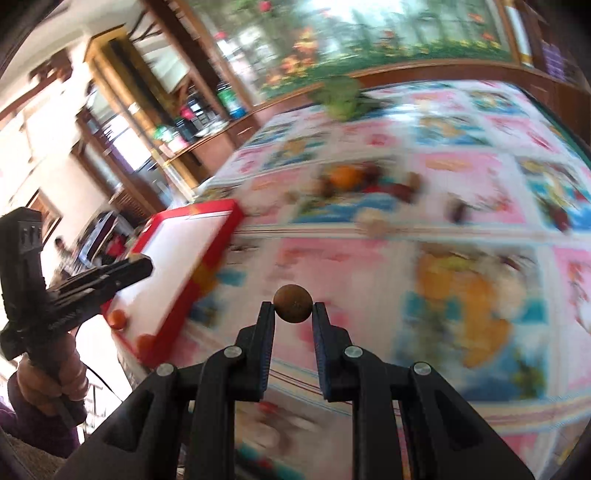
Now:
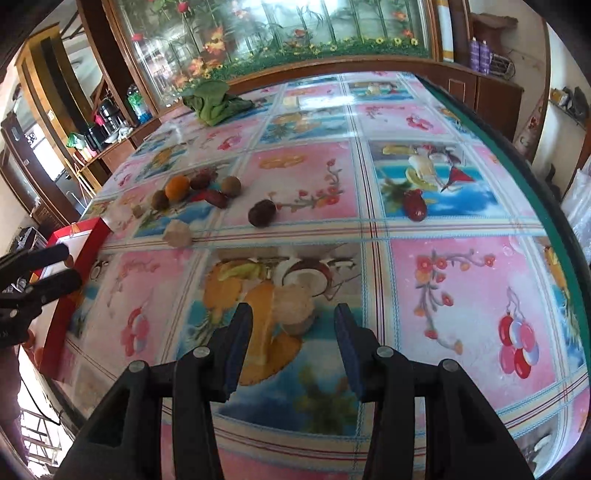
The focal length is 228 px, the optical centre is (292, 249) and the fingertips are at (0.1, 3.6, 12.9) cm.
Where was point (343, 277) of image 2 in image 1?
[530, 274]
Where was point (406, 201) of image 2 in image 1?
[554, 215]
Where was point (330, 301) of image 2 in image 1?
[524, 293]
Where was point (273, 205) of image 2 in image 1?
[466, 205]
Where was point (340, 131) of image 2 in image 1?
[485, 142]
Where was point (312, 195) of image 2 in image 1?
[488, 200]
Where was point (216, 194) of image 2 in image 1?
[399, 187]
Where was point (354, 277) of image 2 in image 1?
[536, 274]
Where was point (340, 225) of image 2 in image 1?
[518, 230]
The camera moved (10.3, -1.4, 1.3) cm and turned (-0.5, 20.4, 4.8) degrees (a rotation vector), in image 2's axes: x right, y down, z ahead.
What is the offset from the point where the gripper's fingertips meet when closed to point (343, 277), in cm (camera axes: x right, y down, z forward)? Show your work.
In image 1: (530, 274)
Lens distortion: too large to triangulate
Depth ≈ 14.3 cm
Right of the camera = (x − centre x) × depth / focal length = (343 − 292) × 14.3 / 228 = 3.2 cm
Down from the camera = (y − centre y) × depth / focal length = (277 − 249) × 14.3 / 228 = 1.8 cm
Offset = (right, down, depth) − fingertips = (3.2, 1.8, 14.3) − (0.1, 3.6, 12.9) = (3.1, -1.8, 1.4) cm
Would the fingertips close on that exact spot? no
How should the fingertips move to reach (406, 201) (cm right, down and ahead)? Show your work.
In image 1: (554, 215)
Lens distortion: too large to triangulate
Depth ≈ 16.0 cm
Right of the camera ≈ 8.9 cm
Down from the camera ≈ -3.8 cm
Offset = (right, down, depth) − fingertips = (8.9, -3.8, 16.0) − (0.1, 3.6, 12.9) = (8.8, -7.4, 3.1) cm
Would the fingertips close on that exact spot? no
